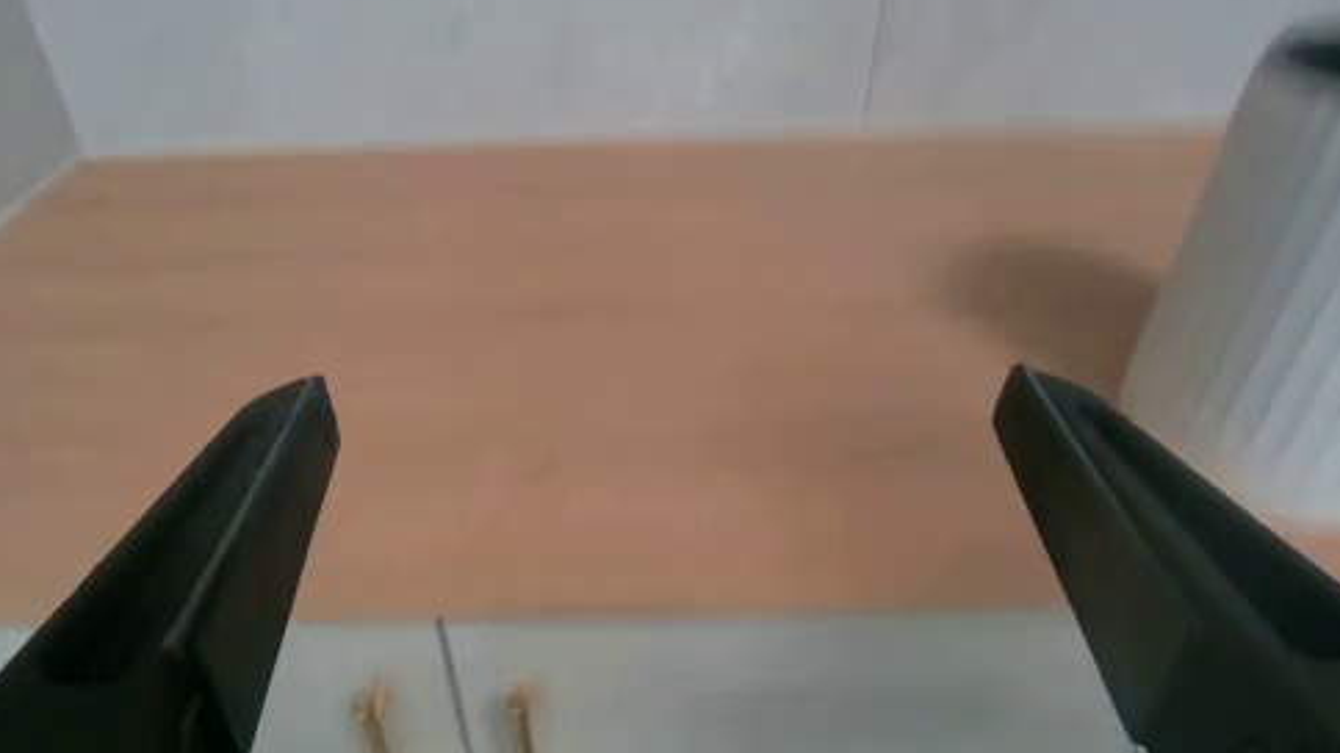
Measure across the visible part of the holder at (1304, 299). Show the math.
Actual span: about 23.1 cm
Edge pixels: (1304, 26), (1304, 521)
Span in pixels = 521 - 26 = 495 px
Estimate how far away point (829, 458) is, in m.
0.487
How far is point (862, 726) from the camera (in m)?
0.498
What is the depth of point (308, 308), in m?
0.625
